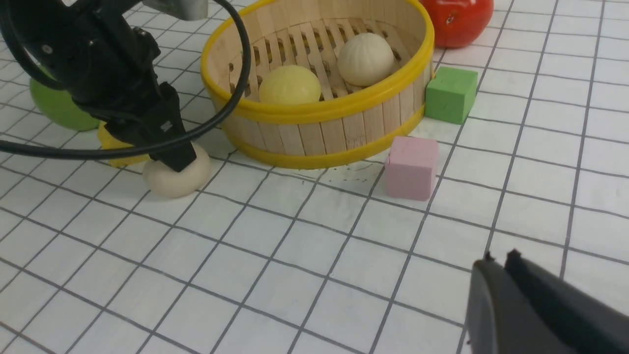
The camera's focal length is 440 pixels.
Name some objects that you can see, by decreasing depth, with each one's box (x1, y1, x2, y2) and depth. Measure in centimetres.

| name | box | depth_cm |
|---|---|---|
| white egg | [337, 33, 395, 87] | 39.7 |
| green block | [425, 67, 478, 124] | 38.8 |
| yellow object | [259, 65, 321, 105] | 38.7 |
| wooden bowl | [201, 0, 434, 169] | 36.1 |
| pink block | [385, 137, 438, 201] | 33.3 |

